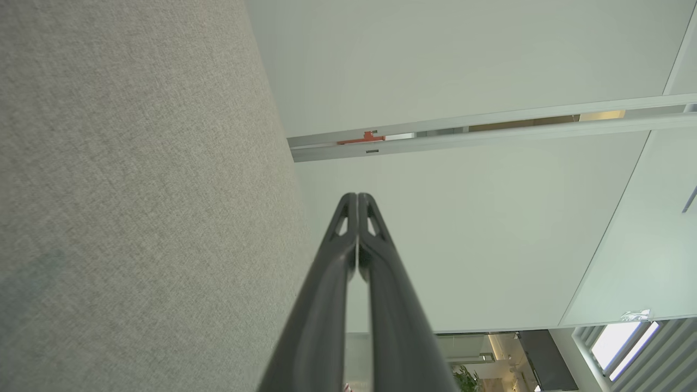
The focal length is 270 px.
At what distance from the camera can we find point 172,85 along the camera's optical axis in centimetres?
19.1

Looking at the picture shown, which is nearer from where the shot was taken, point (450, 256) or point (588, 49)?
point (588, 49)

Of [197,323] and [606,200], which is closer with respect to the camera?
[197,323]

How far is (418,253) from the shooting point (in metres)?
0.943

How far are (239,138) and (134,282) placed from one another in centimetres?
16.4

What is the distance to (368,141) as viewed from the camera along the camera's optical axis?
0.744m

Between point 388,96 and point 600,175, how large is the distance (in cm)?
67.1

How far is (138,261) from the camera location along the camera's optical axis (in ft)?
0.507

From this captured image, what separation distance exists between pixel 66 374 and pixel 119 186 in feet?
0.312

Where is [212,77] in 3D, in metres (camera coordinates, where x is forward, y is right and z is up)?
(0.238, -0.123, 0.099)

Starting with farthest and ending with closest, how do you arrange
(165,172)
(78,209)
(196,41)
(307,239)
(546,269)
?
(546,269) → (307,239) → (196,41) → (165,172) → (78,209)

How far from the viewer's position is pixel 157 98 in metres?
0.177

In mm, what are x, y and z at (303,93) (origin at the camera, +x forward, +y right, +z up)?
(689, -116, 242)

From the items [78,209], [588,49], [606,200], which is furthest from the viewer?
[606,200]

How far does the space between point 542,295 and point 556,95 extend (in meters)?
0.811

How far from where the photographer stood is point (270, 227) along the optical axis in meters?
0.326

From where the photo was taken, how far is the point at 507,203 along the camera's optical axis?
2.679 feet

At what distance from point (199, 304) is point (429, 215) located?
759mm

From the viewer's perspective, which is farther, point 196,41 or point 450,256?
point 450,256

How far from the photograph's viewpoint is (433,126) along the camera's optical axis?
2.336ft

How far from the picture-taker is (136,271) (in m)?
0.154

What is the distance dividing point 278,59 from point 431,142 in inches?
17.80

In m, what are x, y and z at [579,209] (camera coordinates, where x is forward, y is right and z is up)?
(0.815, 0.732, -0.073)
